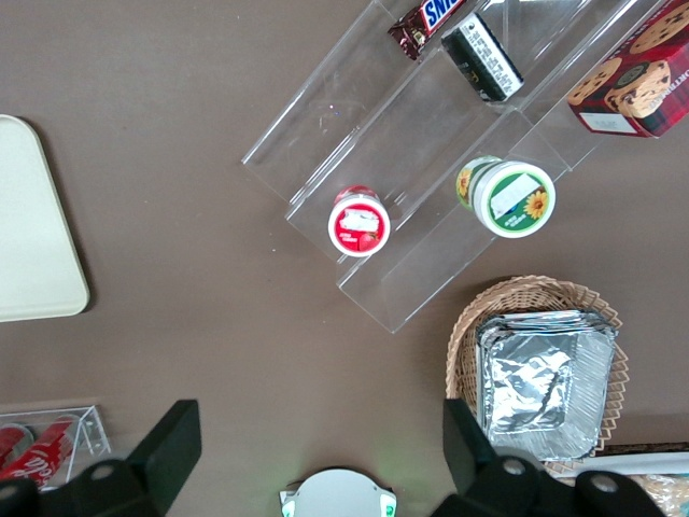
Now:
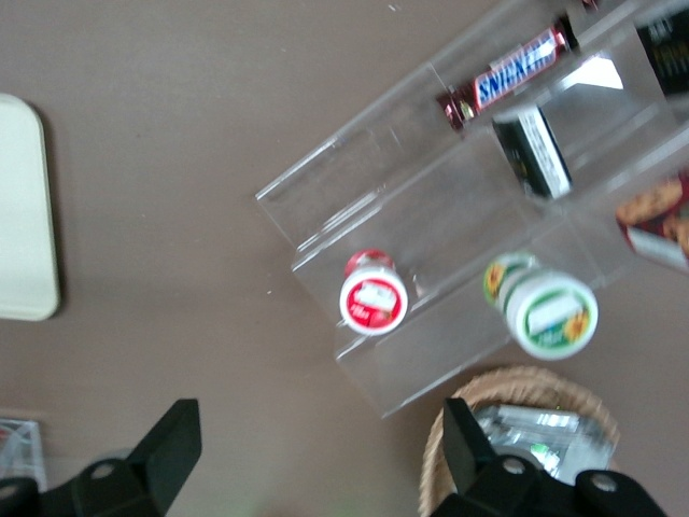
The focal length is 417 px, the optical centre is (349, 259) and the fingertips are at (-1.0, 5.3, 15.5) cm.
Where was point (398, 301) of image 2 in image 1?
[381, 220]
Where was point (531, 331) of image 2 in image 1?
[496, 216]
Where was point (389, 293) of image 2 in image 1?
[371, 215]
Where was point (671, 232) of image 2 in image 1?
[611, 101]
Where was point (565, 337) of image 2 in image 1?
[529, 215]
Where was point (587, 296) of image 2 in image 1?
[542, 175]
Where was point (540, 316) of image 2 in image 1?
[502, 201]
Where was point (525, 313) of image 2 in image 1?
[488, 202]
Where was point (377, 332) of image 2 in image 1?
[367, 253]
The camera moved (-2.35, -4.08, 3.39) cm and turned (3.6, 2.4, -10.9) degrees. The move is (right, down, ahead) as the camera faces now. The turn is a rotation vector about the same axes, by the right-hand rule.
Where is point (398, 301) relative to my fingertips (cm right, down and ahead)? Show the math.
Match in image 1: (381, 220)
Lens distortion: small
Corrected for the turn = (381, 220) rotated by (-3.6, -2.4, 10.9) degrees = (368, 251)
Disparity in y = 251 - 301 = -50 px
Pixels from centre = 251 - 259 = -8 px
Depth = (focal length · move down - pixels from centre · move ahead) / disparity = (417 · (-4.08) - (-8) · 3.39) / (-50) = (-1701.36 - (-27.12)) / (-50) = -1674.24 / (-50) = 33.5 cm
Right of the camera = (x - centre x) · depth / focal length = (398 - 349) · 33.5 / 417 = 3.9 cm
Down from the camera = (y - centre y) · depth / focal length = (301 - 259) · 33.5 / 417 = 3.4 cm
From the fingertips = (right, down, depth) - fingertips = (3.9, 3.4, 33.5) - (-1.0, 5.3, 15.5) = (4.9, -1.9, 18.0) cm
Between the fingers? no
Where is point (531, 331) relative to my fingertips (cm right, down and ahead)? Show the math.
Match in image 1: (496, 216)
Lens distortion: small
Corrected for the turn = (496, 216) rotated by (-3.6, -2.4, 10.9) degrees = (479, 269)
Disparity in y = 269 - 331 = -62 px
Pixels from centre = 269 - 259 = 10 px
Depth = (focal length · move down - pixels from centre · move ahead) / disparity = (417 · (-4.08) - 10 · 3.39) / (-62) = (-1701.36 - 33.9) / (-62) = -1735.26 / (-62) = 28.0 cm
Right of the camera = (x - centre x) · depth / focal length = (531 - 349) · 28.0 / 417 = 12.2 cm
Down from the camera = (y - centre y) · depth / focal length = (331 - 259) · 28.0 / 417 = 4.8 cm
From the fingertips = (right, down, depth) - fingertips = (12.2, 4.8, 28.0) - (-1.0, 5.3, 15.5) = (13.2, -0.5, 12.5) cm
Between the fingers? no
